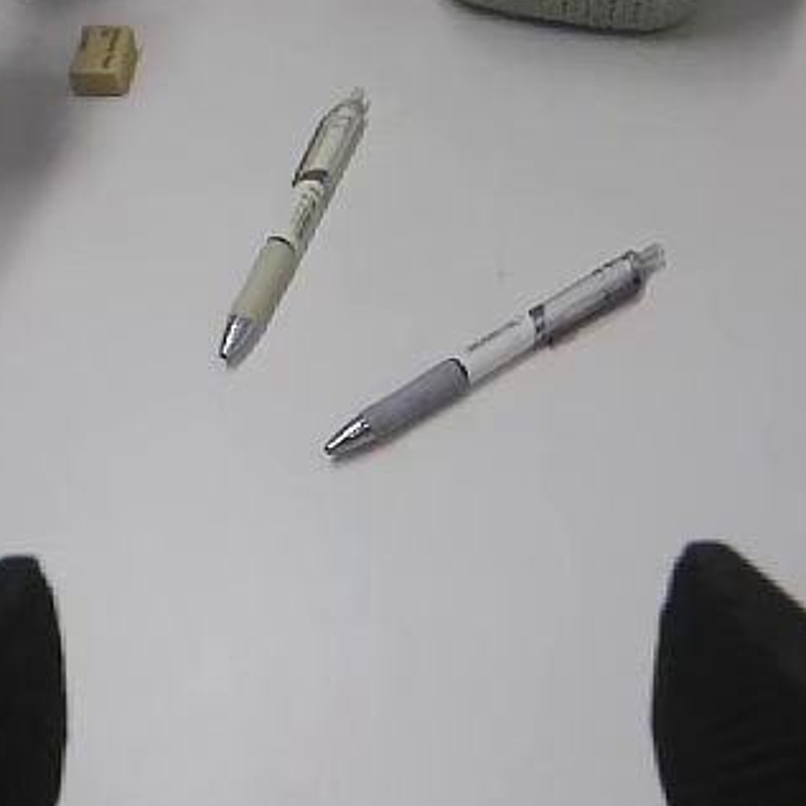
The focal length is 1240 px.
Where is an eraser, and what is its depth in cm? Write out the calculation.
Location: (108, 52)
Edge pixels: (72, 61), (136, 61)
Size in pixels = 136 - 72 = 64 px
True size ≈ 2.5 cm
Depth = focal length × true size / size in pixels = 1240 × 2.5 / 64 = 48.4 cm
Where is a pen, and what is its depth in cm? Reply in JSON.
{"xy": [616, 280], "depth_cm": 43.0}
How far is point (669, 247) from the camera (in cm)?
45.0
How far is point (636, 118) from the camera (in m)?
0.493
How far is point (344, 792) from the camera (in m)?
0.333
